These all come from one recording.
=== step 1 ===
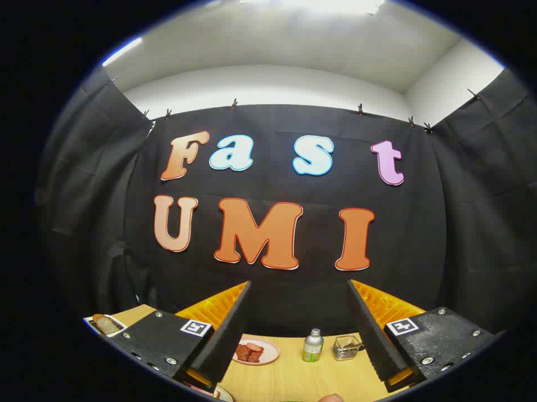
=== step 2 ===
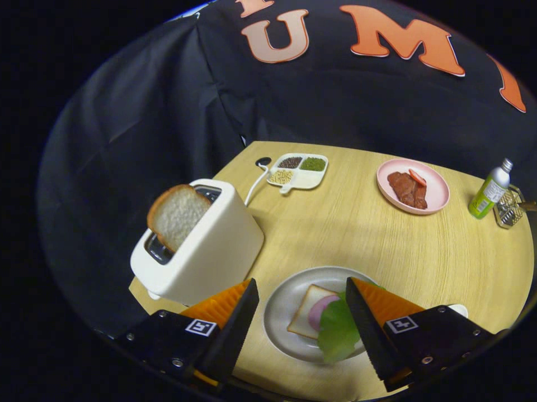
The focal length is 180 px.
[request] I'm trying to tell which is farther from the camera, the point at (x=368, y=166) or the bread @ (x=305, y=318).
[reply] point at (x=368, y=166)
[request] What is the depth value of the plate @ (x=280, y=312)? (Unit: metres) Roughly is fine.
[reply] 0.24
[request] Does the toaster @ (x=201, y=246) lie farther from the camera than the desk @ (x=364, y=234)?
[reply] no
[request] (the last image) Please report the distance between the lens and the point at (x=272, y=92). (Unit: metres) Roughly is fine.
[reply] 0.68
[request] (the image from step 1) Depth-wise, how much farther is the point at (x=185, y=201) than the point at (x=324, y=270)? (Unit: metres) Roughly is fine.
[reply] 0.20
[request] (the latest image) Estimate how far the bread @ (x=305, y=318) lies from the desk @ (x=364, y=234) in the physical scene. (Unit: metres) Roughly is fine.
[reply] 0.22
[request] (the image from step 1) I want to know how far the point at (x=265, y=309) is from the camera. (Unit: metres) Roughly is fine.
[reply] 0.66
